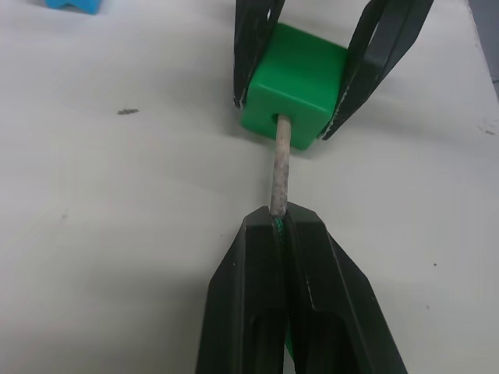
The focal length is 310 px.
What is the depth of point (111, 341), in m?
0.080
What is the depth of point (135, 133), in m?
0.113
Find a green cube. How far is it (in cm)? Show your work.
Location: (295, 82)
Endpoints: (255, 72), (335, 104)
Apparent span = sqrt((335 - 255)^2 + (104 - 72)^2) = 86 px
Physical span: about 2.7 cm
Depth = focal length * physical span / apparent span = 310 * 2.7 / 86 = 9.7 cm
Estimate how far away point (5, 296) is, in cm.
8.2
